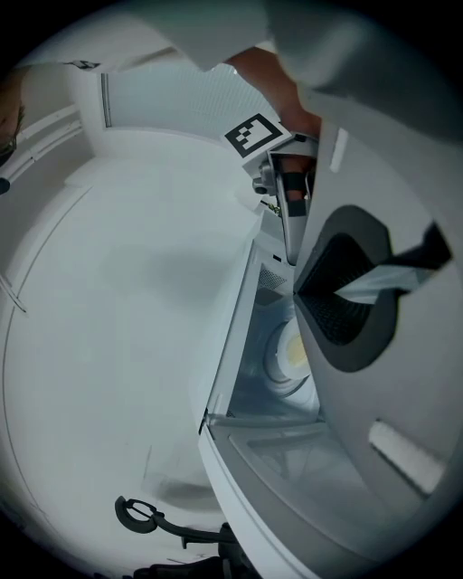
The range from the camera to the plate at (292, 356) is 283 millimetres.
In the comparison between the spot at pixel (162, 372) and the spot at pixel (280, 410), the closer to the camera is the spot at pixel (280, 410).
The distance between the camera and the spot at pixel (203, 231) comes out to 735 millimetres.
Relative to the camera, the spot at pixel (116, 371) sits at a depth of 429 millimetres.
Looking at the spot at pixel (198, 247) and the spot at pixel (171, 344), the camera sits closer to the spot at pixel (171, 344).
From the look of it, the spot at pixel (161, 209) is 694 millimetres from the camera.
